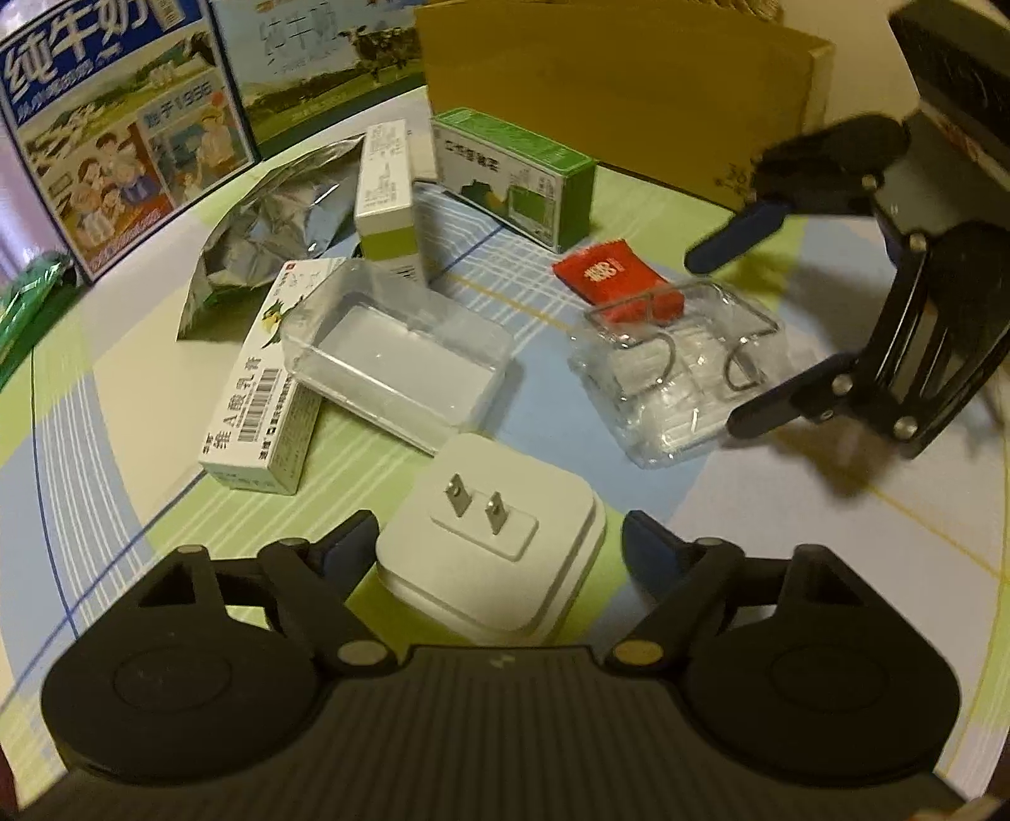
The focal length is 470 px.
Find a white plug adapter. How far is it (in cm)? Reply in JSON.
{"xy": [505, 569], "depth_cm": 12.1}
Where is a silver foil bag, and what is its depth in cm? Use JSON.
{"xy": [264, 234], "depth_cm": 24.0}
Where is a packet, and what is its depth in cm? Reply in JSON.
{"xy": [675, 379], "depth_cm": 18.3}
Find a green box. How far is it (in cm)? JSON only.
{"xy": [511, 171], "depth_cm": 23.9}
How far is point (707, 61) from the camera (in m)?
0.207
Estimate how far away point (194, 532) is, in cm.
16.9
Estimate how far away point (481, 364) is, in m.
0.197
